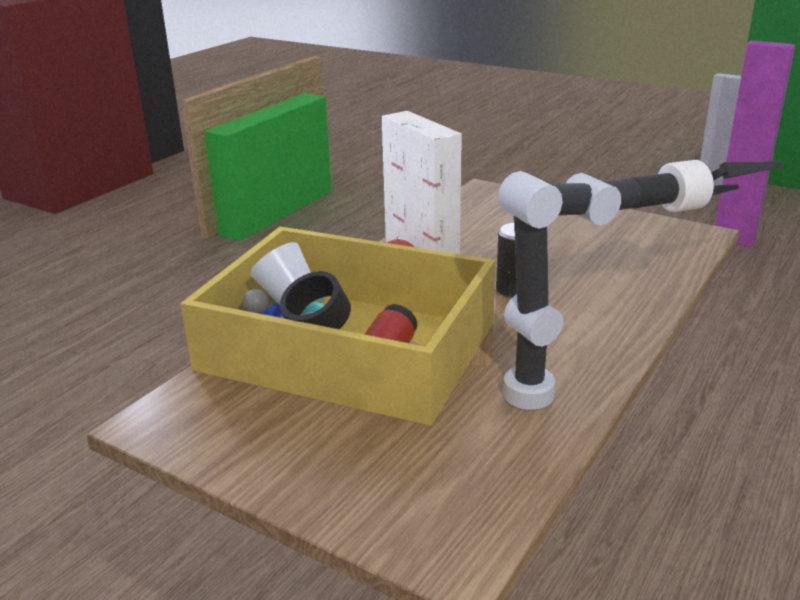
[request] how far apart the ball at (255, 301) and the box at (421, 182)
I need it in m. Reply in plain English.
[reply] roughly 0.39 m
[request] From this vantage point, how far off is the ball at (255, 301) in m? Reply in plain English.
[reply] Looks like 1.30 m.
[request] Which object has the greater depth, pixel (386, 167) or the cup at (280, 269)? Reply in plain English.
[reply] I think pixel (386, 167).
